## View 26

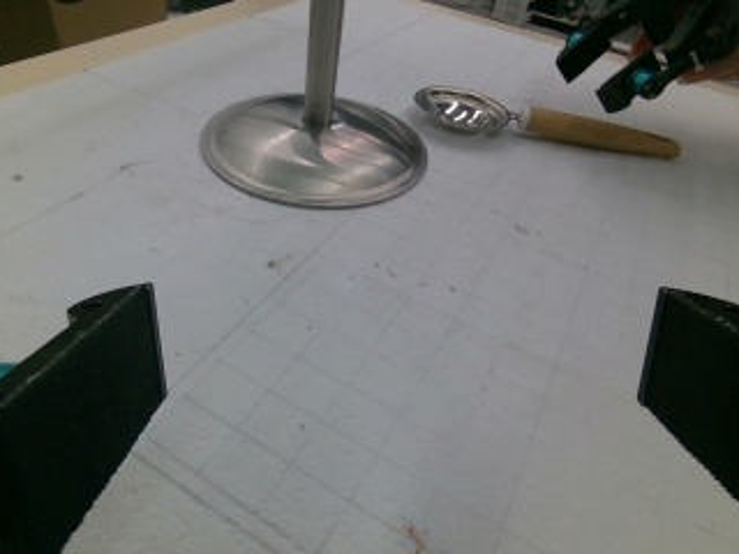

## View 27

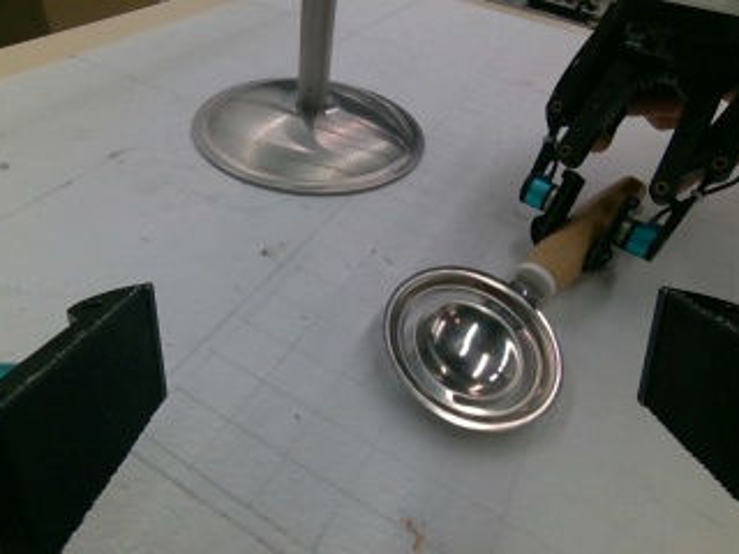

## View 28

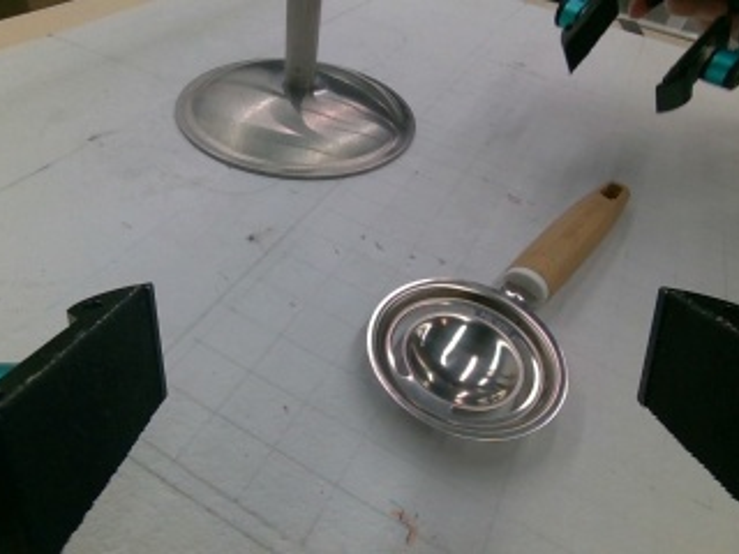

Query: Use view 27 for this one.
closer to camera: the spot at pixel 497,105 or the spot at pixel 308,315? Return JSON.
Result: {"answer": "spot at pixel 308,315"}
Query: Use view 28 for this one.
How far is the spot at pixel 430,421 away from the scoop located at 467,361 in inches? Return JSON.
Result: {"answer_in": 1.2}
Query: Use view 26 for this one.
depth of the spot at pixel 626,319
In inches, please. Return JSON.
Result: {"answer_in": 9.9}
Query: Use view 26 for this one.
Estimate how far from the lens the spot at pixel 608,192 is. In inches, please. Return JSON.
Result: {"answer_in": 13.6}
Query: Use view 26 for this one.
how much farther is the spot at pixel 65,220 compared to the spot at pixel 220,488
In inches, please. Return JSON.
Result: {"answer_in": 3.3}
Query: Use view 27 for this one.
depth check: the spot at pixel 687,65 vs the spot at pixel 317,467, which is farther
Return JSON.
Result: {"answer": "spot at pixel 687,65"}
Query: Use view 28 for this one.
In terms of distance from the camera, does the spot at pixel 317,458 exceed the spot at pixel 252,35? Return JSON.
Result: {"answer": false}
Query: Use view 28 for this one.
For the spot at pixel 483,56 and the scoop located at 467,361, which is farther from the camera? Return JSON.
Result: {"answer": "spot at pixel 483,56"}
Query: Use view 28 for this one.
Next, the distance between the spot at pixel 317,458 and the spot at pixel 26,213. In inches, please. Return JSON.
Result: {"answer_in": 6.8}
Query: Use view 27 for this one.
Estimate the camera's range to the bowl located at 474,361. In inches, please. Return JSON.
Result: {"answer_in": 7.9}
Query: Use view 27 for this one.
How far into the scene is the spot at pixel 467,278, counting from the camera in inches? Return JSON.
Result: {"answer_in": 8.8}
